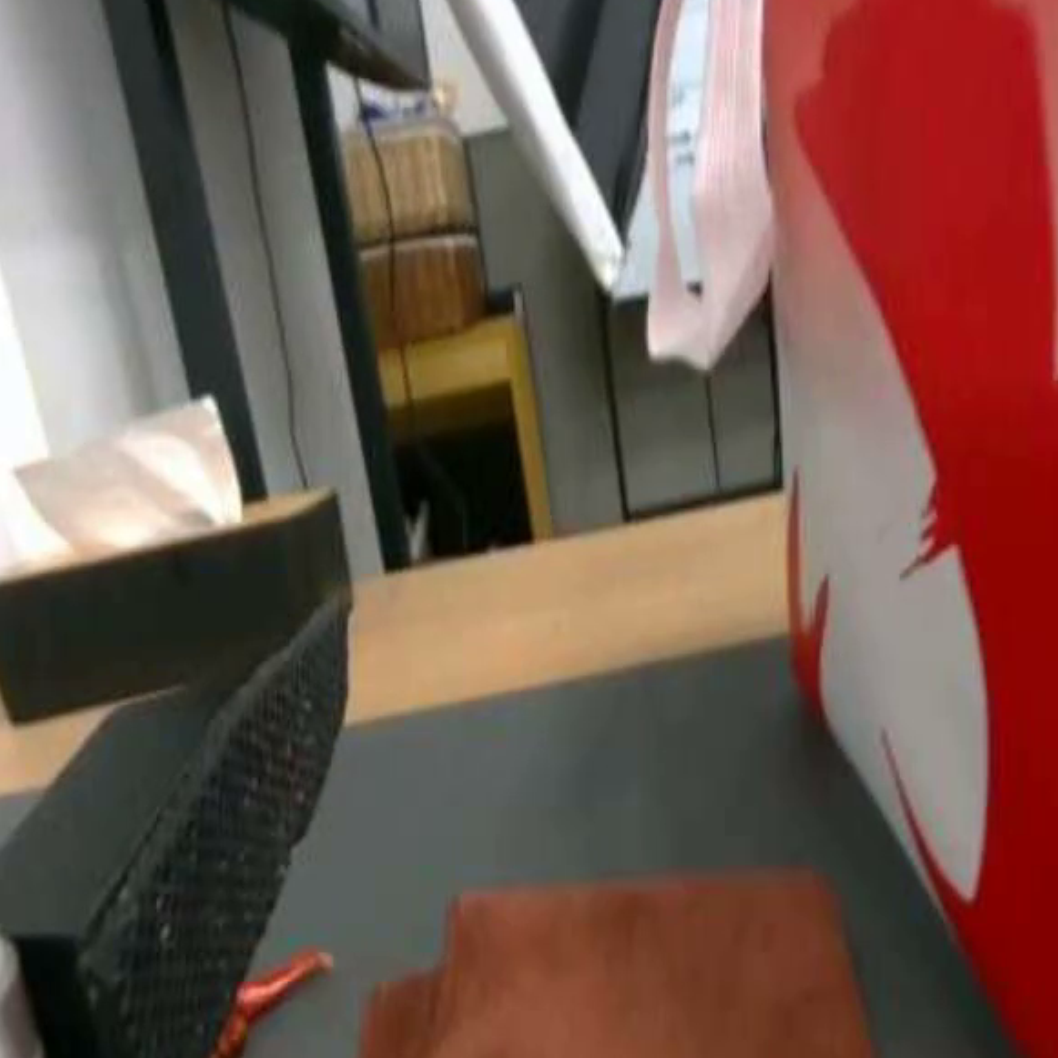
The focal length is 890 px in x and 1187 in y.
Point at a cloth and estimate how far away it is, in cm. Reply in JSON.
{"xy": [658, 1037], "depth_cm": 25.0}
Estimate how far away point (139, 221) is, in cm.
86.6
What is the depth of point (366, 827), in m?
0.410
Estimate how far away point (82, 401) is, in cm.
77.5
